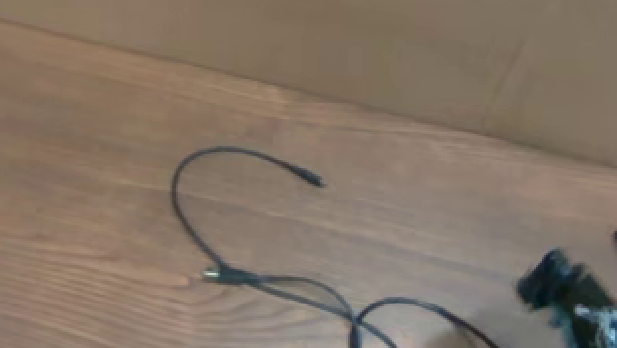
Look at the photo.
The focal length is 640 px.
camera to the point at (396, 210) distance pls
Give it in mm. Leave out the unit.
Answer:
680
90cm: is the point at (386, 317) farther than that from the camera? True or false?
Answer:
False.
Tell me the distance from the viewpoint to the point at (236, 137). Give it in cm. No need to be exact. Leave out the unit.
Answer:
72
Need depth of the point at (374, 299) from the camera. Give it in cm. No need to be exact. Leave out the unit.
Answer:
63
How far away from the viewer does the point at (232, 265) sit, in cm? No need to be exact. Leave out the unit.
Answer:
63
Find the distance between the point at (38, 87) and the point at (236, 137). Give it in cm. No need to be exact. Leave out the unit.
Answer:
24
